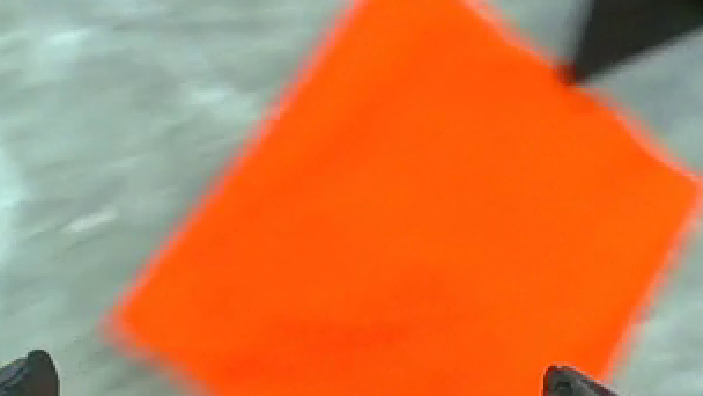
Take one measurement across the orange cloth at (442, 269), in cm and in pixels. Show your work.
Actual size ≈ 20.1 cm
Endpoints: (258, 139), (594, 377)
Size in the image = √((594 - 258)² + (377 - 139)²) = 412 px
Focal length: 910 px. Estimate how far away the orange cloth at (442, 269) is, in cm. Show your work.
Depth = focal length × actual size / size in the image = 910 × 20.1 / 412 = 44.4 cm
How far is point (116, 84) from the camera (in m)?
0.443
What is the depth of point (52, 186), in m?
0.416
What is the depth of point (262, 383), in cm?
40.3
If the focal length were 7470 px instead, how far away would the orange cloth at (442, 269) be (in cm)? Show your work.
Depth = focal length × actual size / size in the image = 7470 × 20.1 / 412 = 364.4 cm
